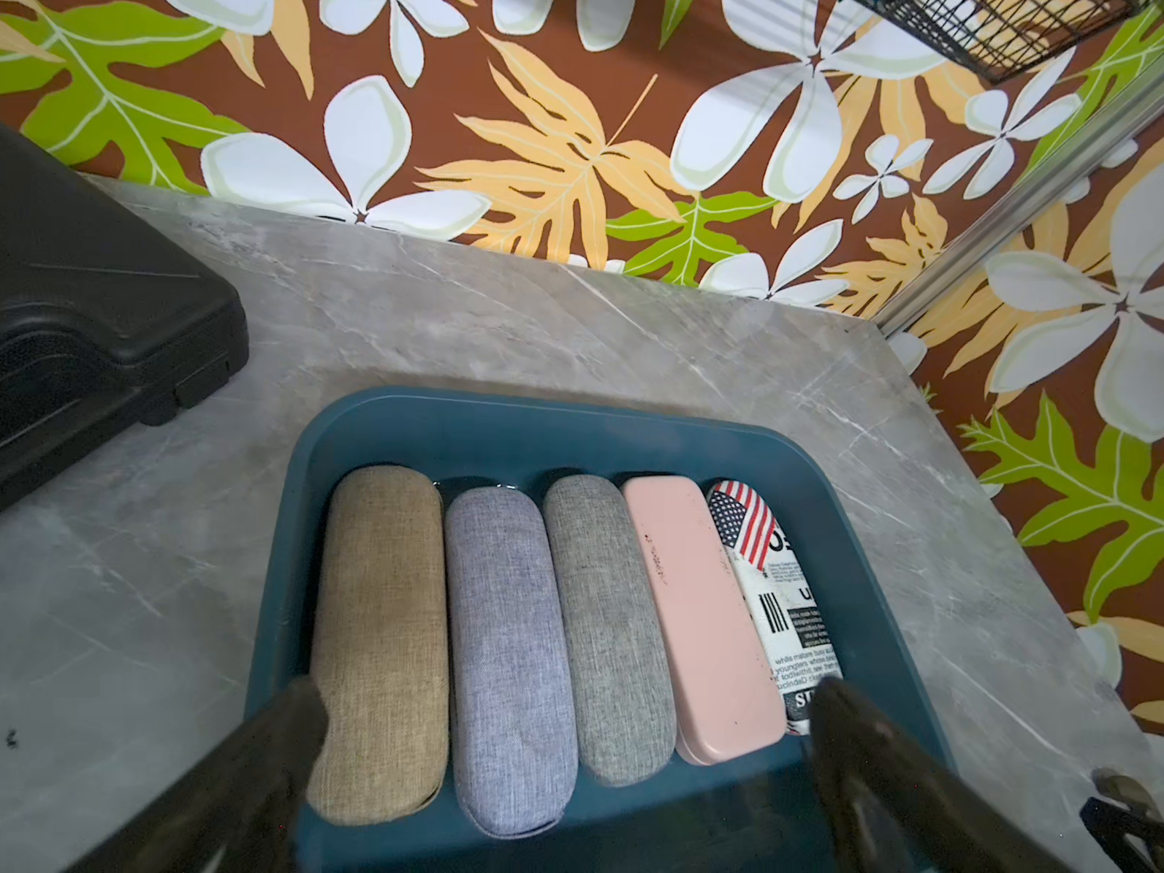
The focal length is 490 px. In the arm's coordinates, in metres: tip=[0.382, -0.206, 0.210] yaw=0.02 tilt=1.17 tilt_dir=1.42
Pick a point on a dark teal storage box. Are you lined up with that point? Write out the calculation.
Dark teal storage box: at (736, 813)
Spot straight below the gripper: (425, 782)
Error right in the picture: about 0.184 m
Error up in the picture: about -0.007 m
Picture right, in the arm's axes = (cos(yaw), sin(yaw)) = (cos(0.02), sin(0.02)) = (1.000, 0.020)
Picture up, in the arm's axes = (-sin(yaw), cos(yaw)) = (-0.020, 1.000)
Move = error right * picture right + error up * picture up = 0.184 * (1.000, 0.020) + (-0.007) * (-0.020, 1.000) = (0.184, -0.003) m
Goal = tip + move = (0.382, -0.206) + (0.184, -0.003) = (0.566, -0.209) m
Distance to move = sqrt(0.184^2 + (-0.003)^2) = 0.184 m
Lined up (within 0.02 m)? 0.184 >= 0.02, so no
